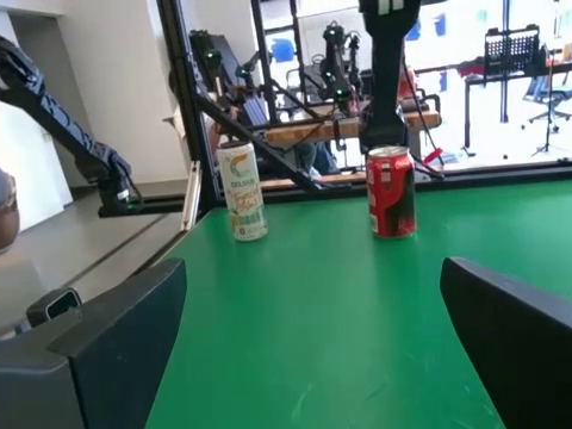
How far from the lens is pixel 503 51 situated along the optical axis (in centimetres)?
330.8

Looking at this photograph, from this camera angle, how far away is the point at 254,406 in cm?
31.2

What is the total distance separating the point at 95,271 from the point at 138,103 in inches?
85.69

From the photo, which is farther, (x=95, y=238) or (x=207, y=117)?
(x=95, y=238)

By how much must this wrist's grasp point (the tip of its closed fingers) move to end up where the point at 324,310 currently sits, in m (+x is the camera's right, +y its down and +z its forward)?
(0.032, 0.086, 0.316)

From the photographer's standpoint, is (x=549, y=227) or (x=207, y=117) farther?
(x=207, y=117)

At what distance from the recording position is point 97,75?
4084 mm

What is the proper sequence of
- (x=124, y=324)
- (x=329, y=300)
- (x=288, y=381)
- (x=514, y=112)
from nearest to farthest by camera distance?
(x=124, y=324), (x=288, y=381), (x=329, y=300), (x=514, y=112)

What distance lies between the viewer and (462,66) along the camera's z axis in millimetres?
3377

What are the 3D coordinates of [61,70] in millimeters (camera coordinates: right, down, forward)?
(-2380, -1523, 4079)

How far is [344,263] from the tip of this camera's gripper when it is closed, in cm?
41.9

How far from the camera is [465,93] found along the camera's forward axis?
11.183 ft

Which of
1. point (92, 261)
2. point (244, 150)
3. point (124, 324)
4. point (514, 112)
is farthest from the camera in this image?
point (514, 112)

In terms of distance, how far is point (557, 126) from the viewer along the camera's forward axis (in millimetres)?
3486

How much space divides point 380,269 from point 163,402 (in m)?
0.291

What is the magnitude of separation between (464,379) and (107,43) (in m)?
4.577

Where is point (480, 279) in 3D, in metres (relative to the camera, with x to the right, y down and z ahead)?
(0.046, 0.015, 0.090)

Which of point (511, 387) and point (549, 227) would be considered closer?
point (511, 387)

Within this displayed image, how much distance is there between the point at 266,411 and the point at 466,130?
12.117 ft

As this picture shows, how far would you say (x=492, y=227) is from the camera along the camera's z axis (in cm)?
55.7

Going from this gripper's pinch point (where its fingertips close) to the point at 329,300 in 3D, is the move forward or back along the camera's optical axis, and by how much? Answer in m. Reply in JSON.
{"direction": "forward", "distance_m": 0.333}

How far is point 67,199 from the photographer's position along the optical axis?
13.381ft

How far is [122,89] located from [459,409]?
4493 mm

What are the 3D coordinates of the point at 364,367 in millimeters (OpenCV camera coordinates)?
(68, 133, 335)

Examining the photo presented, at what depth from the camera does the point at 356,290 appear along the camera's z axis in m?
0.455

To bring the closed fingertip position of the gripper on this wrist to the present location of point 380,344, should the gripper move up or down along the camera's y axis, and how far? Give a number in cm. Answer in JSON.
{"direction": "down", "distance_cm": 10.2}

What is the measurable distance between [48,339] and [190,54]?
73.8cm
